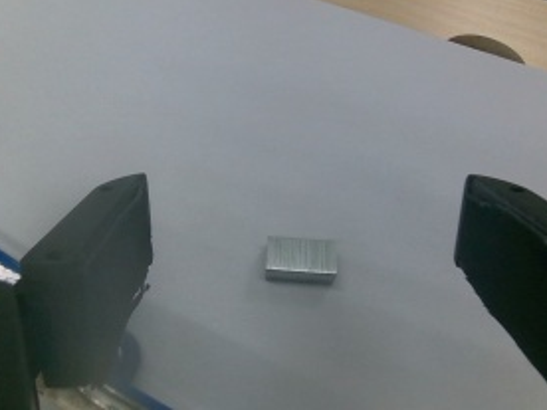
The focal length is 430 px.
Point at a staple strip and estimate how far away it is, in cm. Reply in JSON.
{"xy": [300, 258], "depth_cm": 14.6}
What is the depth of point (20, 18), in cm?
21.8
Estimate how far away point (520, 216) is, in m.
0.080
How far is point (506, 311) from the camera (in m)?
0.083
